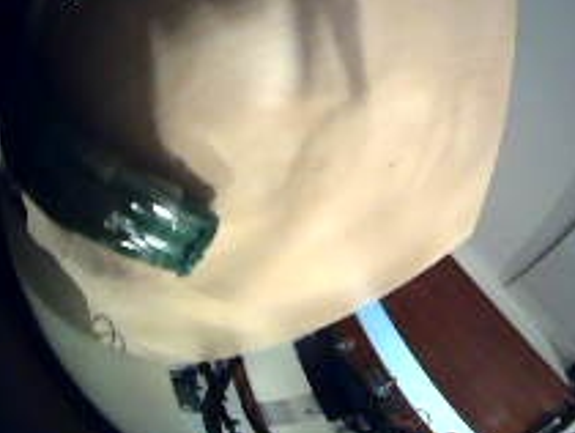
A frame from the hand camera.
Does the point at (540, 94) sit beyond the 9.6 cm mark from the camera? Reply YES or NO.
YES
What's the depth of the point at (313, 283) in this frame in centimetres?
14.2
Could you tell me how far apart the point at (527, 83) and the point at (513, 15) really are in centimetres?
57.5
In this image, which is closer: the point at (527, 83) or the point at (349, 160)?
point at (349, 160)
Can you tell how far the point at (546, 239) is from the camera in centimetres?
38.9
Does the camera see the point at (277, 280) at a greater distance than the point at (513, 15)? Reply YES or NO.
YES
